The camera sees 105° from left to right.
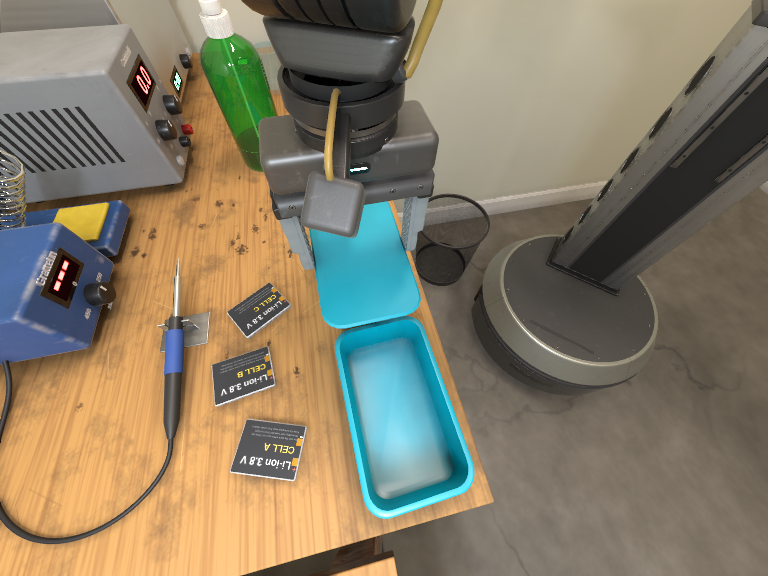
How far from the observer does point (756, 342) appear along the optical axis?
113.6 cm

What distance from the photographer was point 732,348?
1.12 m

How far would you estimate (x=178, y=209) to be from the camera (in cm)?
43.3

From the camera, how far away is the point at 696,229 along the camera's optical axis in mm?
694

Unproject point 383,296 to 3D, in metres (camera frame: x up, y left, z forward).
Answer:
(-0.008, 0.000, 0.274)

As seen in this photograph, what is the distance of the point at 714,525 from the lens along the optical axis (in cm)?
85.0

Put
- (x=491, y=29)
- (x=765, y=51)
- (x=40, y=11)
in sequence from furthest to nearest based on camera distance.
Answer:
(x=491, y=29) → (x=765, y=51) → (x=40, y=11)

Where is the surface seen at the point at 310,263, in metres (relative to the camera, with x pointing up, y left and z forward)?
(0.023, 0.070, 0.282)

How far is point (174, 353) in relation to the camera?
0.988 feet

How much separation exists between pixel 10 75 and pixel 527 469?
1.29 meters

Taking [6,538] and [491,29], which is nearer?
[6,538]

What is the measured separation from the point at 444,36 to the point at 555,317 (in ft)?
2.79

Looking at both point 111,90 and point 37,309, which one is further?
point 111,90

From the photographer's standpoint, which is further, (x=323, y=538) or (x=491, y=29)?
(x=491, y=29)

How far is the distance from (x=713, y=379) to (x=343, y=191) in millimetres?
1566

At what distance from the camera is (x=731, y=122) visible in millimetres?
540

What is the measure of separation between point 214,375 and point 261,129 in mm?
247

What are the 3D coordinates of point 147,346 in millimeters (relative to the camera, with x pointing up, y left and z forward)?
(-65, 262, 328)

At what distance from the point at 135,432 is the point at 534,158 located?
1448mm

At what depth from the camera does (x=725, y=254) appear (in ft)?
4.43

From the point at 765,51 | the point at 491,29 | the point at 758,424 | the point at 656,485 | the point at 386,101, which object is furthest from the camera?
the point at 758,424

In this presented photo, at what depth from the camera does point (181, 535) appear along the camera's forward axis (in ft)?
0.81

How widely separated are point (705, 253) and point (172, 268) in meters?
2.00
